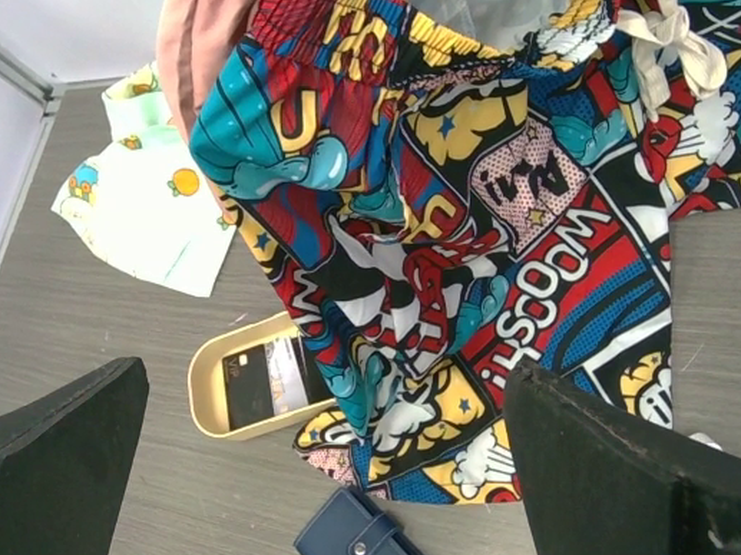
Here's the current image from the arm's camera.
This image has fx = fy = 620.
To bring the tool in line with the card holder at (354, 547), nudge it right.
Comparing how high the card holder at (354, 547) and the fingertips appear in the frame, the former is lower.
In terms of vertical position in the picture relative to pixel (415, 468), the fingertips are further up.
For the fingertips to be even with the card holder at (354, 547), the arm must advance 9 centimetres.
